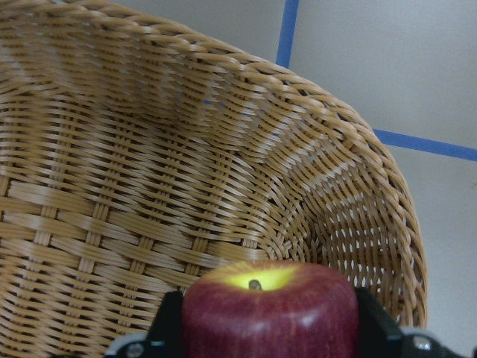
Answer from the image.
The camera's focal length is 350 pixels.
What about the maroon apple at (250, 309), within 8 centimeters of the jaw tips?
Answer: yes
